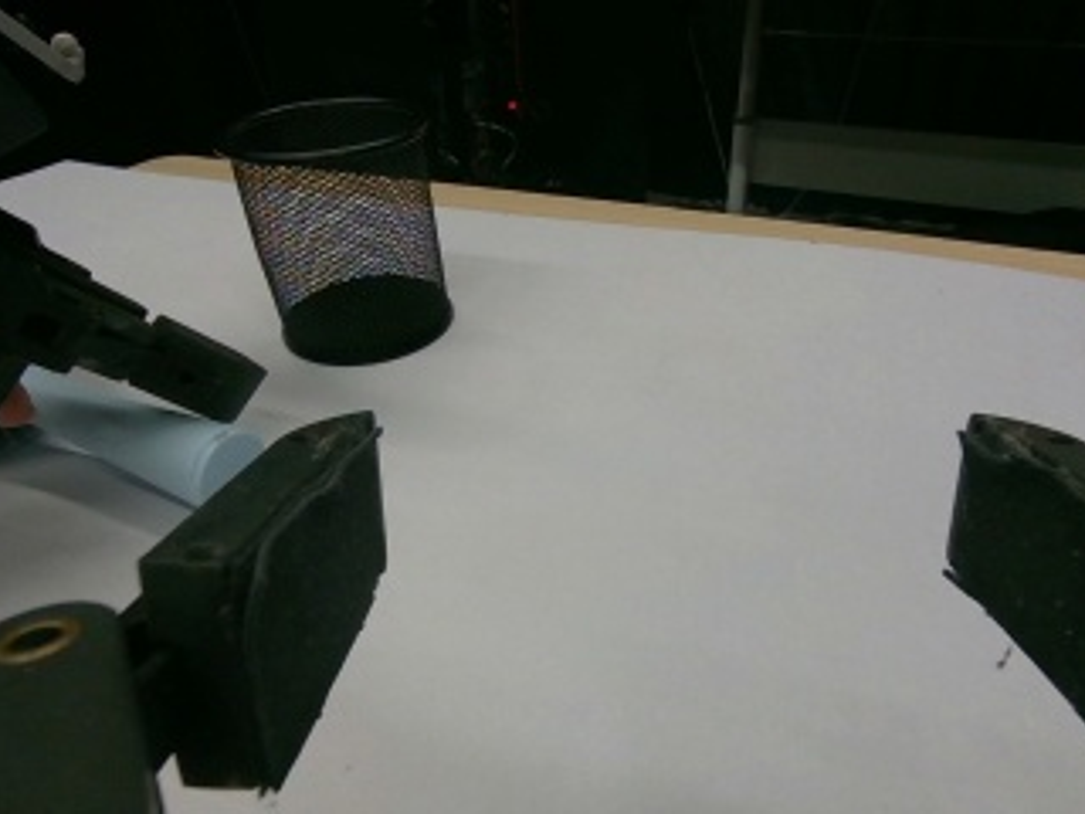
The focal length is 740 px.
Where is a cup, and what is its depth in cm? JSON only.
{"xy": [327, 157], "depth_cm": 28.4}
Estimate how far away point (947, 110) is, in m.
1.613
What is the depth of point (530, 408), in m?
0.311
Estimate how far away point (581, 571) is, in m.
0.238
